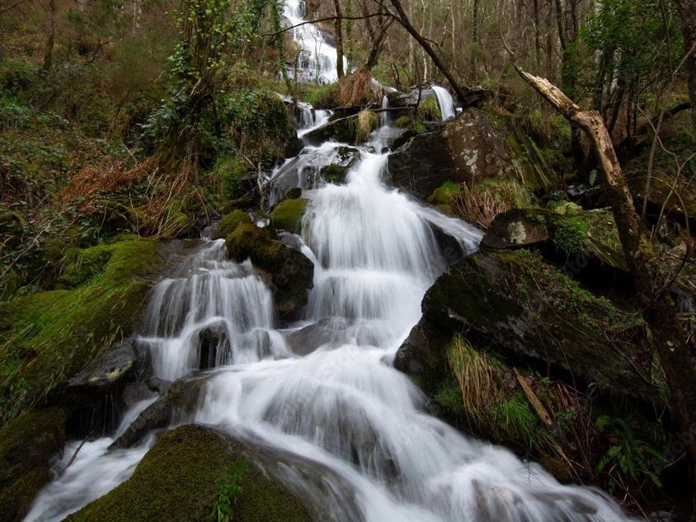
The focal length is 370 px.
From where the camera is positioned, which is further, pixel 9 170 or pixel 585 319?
pixel 9 170

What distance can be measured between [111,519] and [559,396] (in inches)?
133

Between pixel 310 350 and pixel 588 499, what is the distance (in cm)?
302

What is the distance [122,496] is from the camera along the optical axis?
211 centimetres

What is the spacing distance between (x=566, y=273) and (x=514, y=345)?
4.92 feet

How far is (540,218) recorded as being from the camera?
456 centimetres

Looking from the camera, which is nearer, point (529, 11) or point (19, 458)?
point (19, 458)

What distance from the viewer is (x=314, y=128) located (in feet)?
37.5

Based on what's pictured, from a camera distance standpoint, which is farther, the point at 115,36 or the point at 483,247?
the point at 115,36

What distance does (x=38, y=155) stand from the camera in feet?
22.9

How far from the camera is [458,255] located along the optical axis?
235 inches

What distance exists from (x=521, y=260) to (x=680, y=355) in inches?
70.9

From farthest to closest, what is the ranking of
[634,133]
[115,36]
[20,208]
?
[115,36] > [634,133] > [20,208]

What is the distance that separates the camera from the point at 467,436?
340 cm

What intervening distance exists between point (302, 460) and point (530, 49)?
17.7 metres

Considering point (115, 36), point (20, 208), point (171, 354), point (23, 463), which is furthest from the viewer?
point (115, 36)

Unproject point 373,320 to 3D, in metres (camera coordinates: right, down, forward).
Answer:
(0.37, 0.84, 5.21)

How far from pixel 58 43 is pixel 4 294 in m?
13.8

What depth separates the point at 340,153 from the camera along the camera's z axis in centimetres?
918

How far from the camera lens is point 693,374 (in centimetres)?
227

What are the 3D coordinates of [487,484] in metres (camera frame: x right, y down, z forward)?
(1.13, 1.80, 2.96)

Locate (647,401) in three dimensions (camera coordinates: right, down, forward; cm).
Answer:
(244, 114, 294)

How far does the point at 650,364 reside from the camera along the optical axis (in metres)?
3.14
